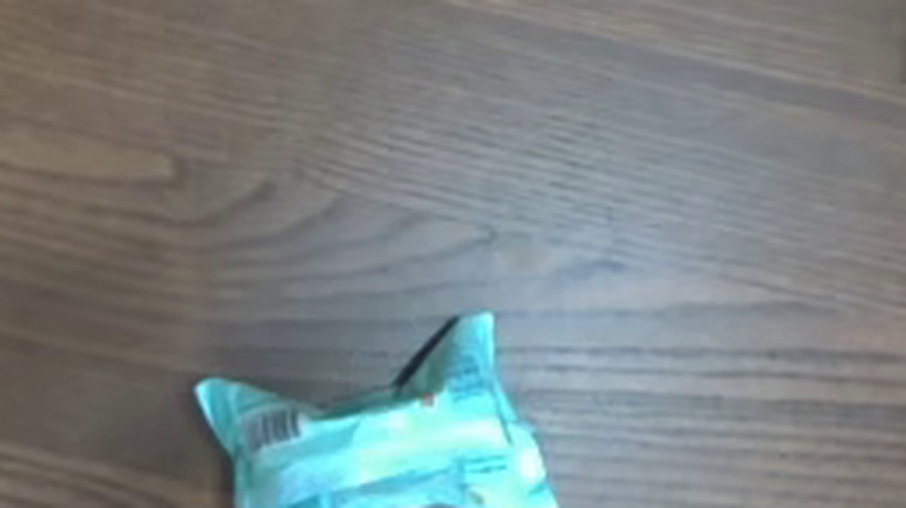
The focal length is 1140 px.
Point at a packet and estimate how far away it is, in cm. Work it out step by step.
Position in the image: (425, 446)
Edge pixels: (237, 496), (512, 415)
Apparent span = sqrt((512 - 237)^2 + (496 - 415)^2) = 287 px
Real span ≈ 10.4 cm
Depth = focal length * real span / apparent span = 1140 * 10.4 / 287 = 41.3 cm
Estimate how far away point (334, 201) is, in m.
0.463
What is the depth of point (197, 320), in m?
0.452
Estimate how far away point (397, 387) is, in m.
0.453
